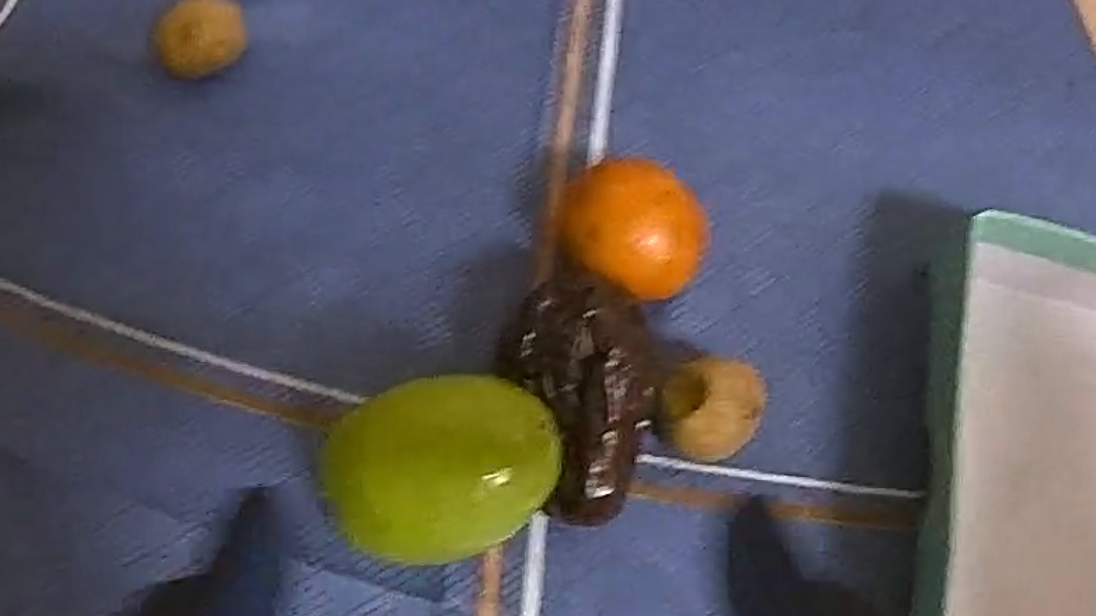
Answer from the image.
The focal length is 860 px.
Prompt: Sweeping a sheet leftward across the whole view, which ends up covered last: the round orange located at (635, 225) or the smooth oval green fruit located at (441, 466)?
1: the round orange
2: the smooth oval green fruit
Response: 2

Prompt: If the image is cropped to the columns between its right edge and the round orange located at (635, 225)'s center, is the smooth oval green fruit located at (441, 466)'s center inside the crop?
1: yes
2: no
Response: 2

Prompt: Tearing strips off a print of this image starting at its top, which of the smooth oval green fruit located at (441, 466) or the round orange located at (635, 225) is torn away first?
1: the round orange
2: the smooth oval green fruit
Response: 1

